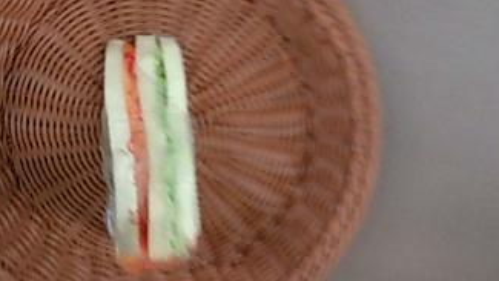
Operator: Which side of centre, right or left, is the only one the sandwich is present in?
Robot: Left.
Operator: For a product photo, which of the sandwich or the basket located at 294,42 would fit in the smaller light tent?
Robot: The sandwich.
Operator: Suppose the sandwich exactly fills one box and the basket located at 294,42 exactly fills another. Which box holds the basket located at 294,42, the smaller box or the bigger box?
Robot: The bigger box.
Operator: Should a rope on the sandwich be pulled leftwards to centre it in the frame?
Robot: No.
